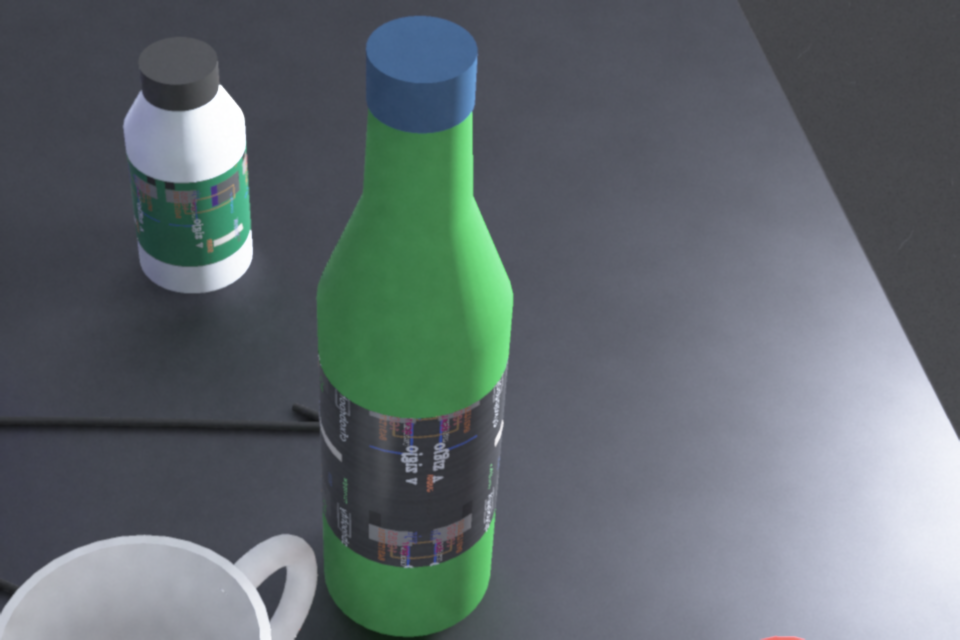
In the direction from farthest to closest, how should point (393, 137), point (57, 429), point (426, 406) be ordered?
1. point (57, 429)
2. point (426, 406)
3. point (393, 137)

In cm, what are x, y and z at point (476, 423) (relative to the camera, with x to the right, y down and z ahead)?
(-0.1, 3.2, 55.1)

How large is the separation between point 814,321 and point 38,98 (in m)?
0.368

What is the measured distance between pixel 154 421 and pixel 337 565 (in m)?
0.113

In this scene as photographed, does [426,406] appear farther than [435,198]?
Yes

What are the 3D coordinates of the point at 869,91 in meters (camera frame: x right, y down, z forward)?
(0.514, -0.302, 2.335)

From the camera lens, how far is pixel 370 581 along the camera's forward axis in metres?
0.601

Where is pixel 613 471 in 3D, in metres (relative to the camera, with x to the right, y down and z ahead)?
(0.051, 0.058, 0.676)

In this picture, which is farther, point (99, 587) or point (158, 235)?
point (158, 235)

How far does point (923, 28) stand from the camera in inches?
96.10

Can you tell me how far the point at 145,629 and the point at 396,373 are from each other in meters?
0.127

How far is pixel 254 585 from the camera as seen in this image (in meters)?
0.546

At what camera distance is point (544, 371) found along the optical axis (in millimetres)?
712

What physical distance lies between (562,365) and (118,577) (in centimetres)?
22.9

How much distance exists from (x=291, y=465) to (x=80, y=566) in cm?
14.4

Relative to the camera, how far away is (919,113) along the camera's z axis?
2.307 m

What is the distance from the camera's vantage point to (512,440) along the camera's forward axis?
0.685m

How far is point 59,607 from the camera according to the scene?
542 millimetres

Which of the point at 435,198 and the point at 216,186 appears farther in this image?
the point at 216,186

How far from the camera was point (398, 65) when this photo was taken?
471 mm

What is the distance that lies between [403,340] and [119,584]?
0.122 metres

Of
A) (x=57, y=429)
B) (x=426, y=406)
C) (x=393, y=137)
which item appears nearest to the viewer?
(x=393, y=137)

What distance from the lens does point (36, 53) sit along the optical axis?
33.17 inches
